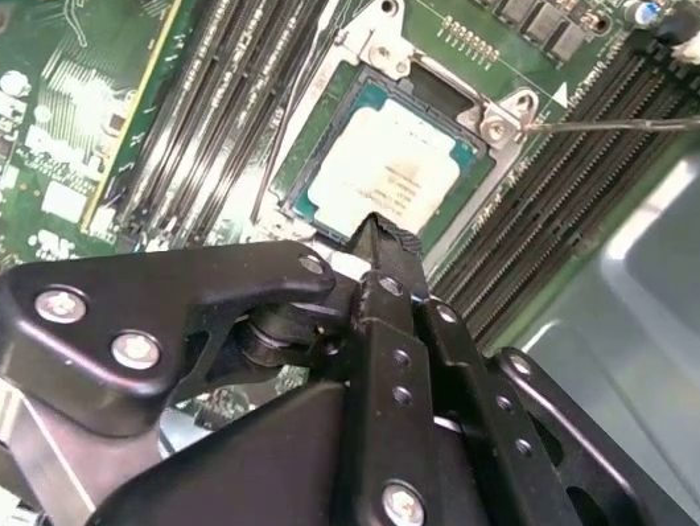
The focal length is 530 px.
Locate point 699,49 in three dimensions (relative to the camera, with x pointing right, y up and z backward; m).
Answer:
(0.106, 0.065, -0.159)

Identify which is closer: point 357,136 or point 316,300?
point 316,300

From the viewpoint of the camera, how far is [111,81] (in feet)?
0.570

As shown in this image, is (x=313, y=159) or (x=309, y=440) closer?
(x=309, y=440)

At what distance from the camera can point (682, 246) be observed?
0.180 m

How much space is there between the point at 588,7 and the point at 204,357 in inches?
6.29

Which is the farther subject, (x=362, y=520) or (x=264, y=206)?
(x=264, y=206)

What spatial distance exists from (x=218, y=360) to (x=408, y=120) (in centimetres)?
10.9

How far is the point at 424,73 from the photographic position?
17.5 centimetres

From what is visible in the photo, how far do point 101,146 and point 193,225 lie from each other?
41mm

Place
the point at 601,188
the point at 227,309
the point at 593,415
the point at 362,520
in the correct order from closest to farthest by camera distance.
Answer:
the point at 362,520, the point at 227,309, the point at 593,415, the point at 601,188

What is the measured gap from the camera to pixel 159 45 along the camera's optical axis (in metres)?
0.139

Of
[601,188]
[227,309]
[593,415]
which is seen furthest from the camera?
[601,188]

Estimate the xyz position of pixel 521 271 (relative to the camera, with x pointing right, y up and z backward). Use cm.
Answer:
(6.9, -0.4, -21.1)

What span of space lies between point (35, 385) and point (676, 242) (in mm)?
196

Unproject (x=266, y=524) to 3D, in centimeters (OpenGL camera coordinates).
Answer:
(-1.0, -3.1, -6.1)

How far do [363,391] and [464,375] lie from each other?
30 mm

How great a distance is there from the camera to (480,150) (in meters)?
0.186

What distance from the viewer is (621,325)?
18.4cm

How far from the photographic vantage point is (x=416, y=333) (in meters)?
0.125

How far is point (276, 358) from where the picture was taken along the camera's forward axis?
112 mm

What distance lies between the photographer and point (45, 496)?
0.065 metres

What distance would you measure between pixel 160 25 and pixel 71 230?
0.084m
